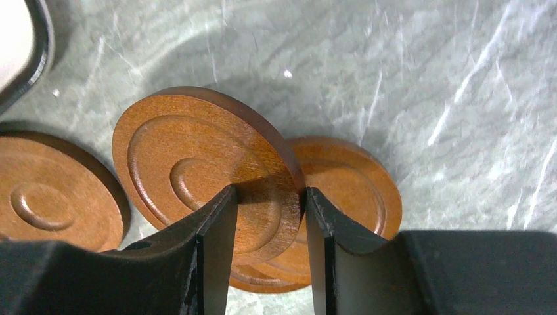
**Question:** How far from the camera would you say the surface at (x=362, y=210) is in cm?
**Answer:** Estimated at 18.6 cm.

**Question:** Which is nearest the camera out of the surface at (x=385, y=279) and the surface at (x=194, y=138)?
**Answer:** That would be the surface at (x=385, y=279).

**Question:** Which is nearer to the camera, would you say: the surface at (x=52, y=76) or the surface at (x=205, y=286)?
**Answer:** That would be the surface at (x=205, y=286).

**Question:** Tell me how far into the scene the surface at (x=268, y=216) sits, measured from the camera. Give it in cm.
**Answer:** Roughly 15.1 cm.

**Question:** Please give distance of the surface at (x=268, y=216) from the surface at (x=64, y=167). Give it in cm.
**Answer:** roughly 13.2 cm

